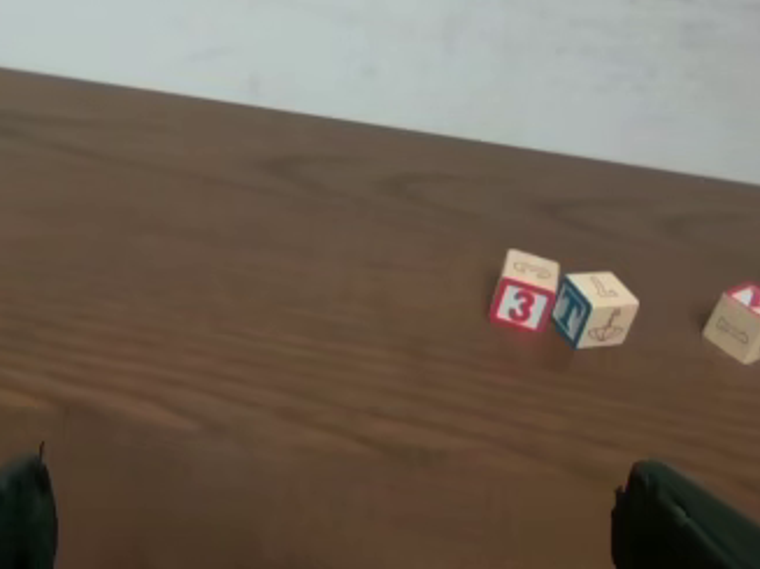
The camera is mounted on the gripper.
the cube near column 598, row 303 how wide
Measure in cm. Around 4.2 cm, I'd say.
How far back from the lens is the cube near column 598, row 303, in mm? Close to 388 mm.
